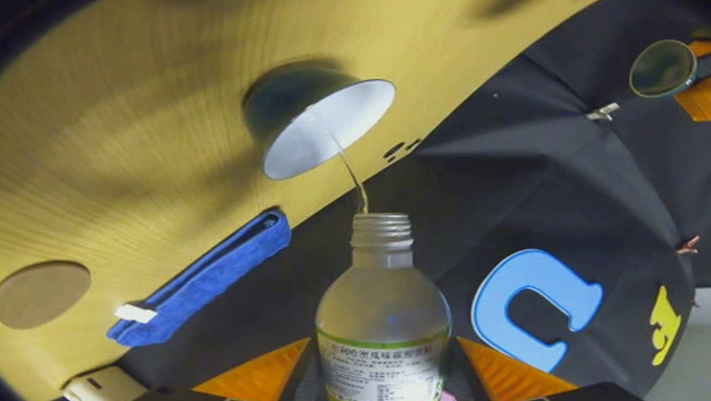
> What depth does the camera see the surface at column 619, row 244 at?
0.514 m
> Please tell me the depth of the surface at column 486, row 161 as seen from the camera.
0.520 m
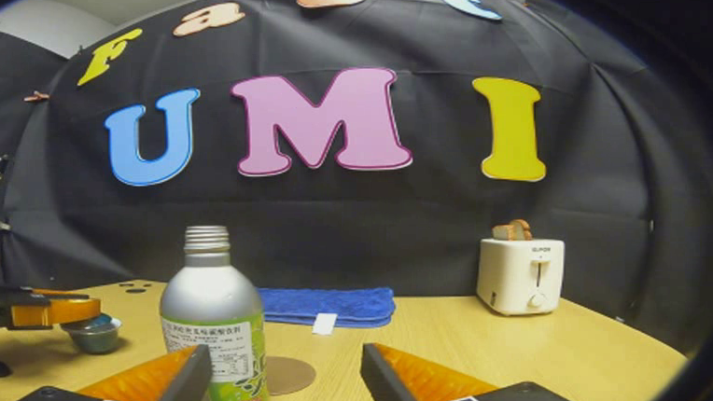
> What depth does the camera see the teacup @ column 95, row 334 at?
0.210 m
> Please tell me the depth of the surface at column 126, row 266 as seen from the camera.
0.610 m
